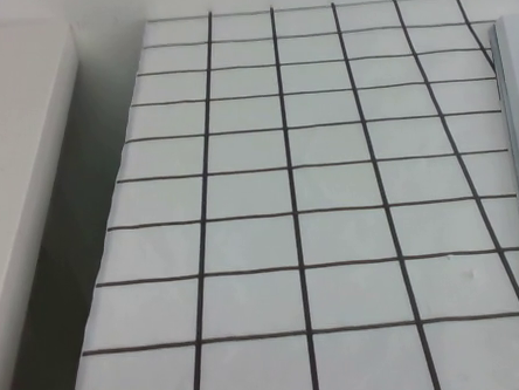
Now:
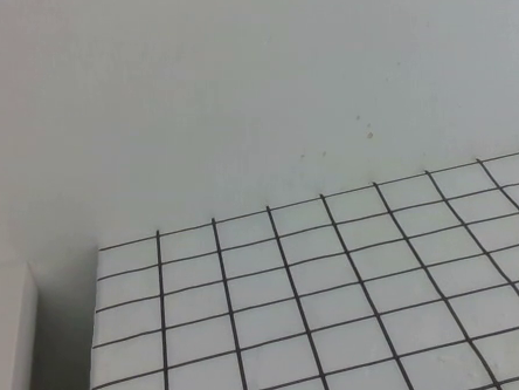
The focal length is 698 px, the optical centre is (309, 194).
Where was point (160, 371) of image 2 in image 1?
[199, 139]
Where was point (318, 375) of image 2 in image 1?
[369, 160]
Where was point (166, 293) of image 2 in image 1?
[214, 68]
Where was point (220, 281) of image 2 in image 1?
[272, 65]
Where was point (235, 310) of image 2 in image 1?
[285, 93]
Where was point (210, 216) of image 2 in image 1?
[269, 4]
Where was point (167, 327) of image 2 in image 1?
[211, 98]
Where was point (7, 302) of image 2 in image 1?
[46, 57]
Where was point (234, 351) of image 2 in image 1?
[280, 129]
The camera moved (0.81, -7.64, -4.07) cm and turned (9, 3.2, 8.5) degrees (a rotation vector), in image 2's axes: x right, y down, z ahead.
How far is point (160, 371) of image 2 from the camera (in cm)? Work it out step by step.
Match in image 1: (199, 139)
Lens distortion: small
With the camera's turn undone = (199, 139) rotated by (-9, -3.2, -8.5) degrees = (160, 269)
Parallax in y = 269 − 371 = -102 px
Pixels from centre = 269 − 194 = 75 px
Depth = (focal length × move down − pixels from centre × move ahead) / parallax = (698 × (-7.64) − 75 × (-4.07)) / (-102) = (-5332.72 − (-305.25)) / (-102) = -5027.47 / (-102) = 49.3 cm
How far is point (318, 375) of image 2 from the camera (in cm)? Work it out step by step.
Match in image 1: (369, 160)
Lens distortion: small
With the camera's turn undone = (369, 160) rotated by (-9, -3.2, -8.5) degrees = (333, 264)
Parallax in y = 264 − 375 = -111 px
Pixels from centre = 264 − 194 = 70 px
Depth = (focal length × move down − pixels from centre × move ahead) / parallax = (698 × (-7.64) − 70 × (-4.07)) / (-111) = (-5332.72 − (-284.9)) / (-111) = -5047.82 / (-111) = 45.5 cm
